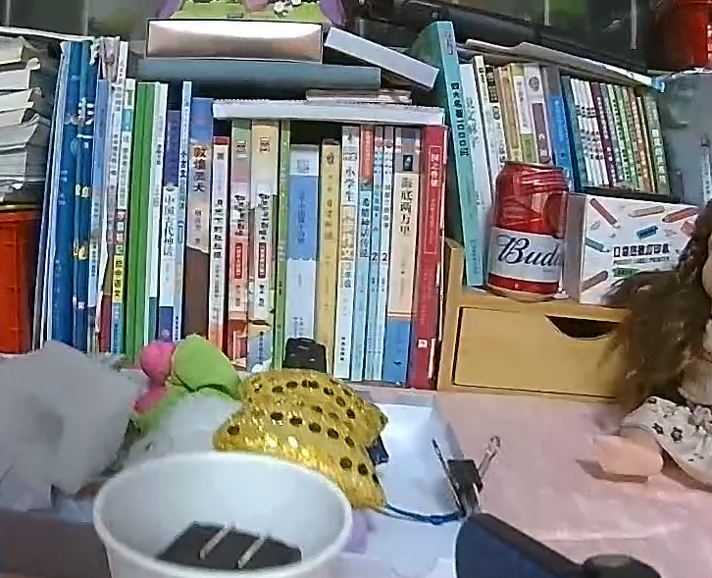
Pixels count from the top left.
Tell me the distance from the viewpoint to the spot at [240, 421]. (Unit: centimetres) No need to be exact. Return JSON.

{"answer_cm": 32}

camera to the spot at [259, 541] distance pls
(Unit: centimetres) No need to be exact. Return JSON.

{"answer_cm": 22}

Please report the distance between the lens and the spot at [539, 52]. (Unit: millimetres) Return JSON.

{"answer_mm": 648}

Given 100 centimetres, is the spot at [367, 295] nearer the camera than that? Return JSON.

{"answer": true}

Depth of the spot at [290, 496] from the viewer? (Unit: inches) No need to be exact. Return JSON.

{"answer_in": 9}

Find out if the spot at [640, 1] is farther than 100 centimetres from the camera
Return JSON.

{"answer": false}

